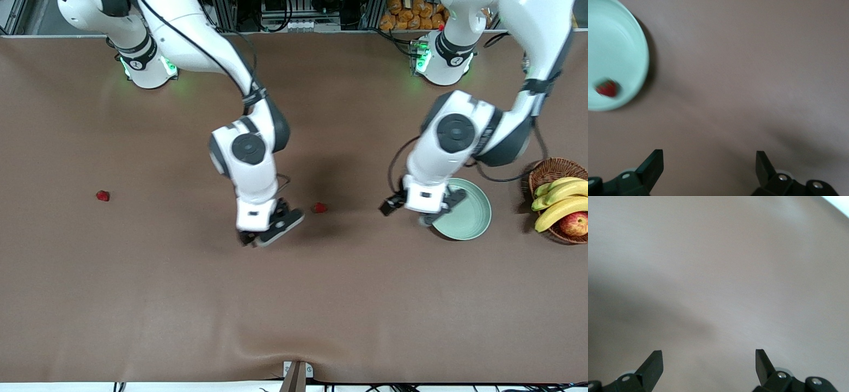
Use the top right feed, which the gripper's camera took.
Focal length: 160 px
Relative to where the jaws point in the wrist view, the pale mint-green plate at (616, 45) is 15.0 cm up.
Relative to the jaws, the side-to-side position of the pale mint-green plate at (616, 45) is 17.9 cm left.
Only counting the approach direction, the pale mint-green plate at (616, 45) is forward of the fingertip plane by 13.7 cm.
